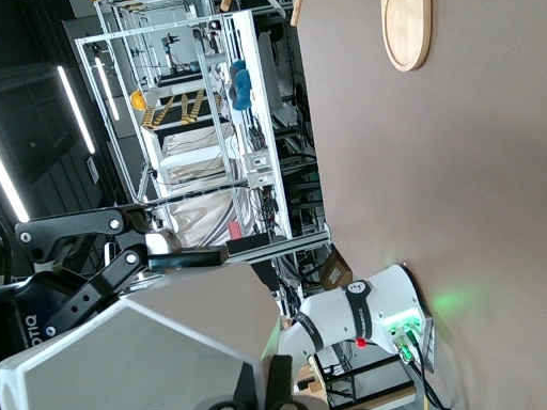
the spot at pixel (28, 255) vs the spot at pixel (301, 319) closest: The spot at pixel (28, 255)
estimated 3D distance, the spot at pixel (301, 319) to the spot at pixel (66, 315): 23.6 in
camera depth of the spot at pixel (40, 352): 6.2 in
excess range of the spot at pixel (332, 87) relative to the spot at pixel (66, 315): 33.1 in
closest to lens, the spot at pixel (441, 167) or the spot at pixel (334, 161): The spot at pixel (441, 167)
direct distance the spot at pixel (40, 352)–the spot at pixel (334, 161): 45.4 in
